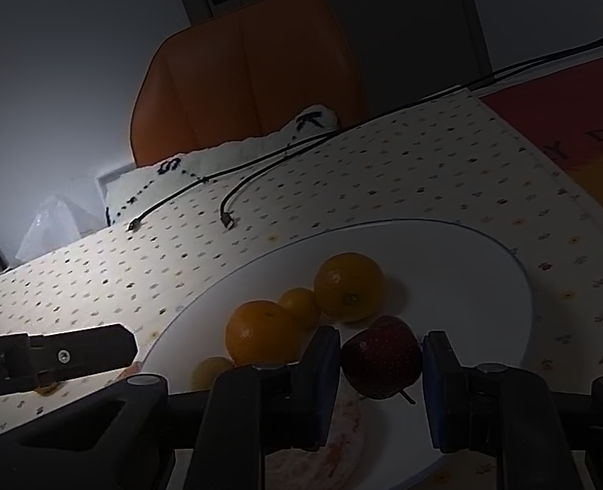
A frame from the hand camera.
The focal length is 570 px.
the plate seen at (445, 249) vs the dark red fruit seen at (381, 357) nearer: The dark red fruit
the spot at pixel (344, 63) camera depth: 34.1 inches
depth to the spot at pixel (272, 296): 13.8 inches
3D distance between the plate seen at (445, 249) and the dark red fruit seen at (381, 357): 7.4 inches
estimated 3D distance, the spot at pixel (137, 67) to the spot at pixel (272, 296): 62.5 inches
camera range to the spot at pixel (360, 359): 5.2 inches
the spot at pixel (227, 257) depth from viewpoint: 18.4 inches
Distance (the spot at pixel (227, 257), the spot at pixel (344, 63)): 20.1 inches
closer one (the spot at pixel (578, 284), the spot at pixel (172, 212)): The spot at pixel (578, 284)
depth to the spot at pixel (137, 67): 68.1 inches
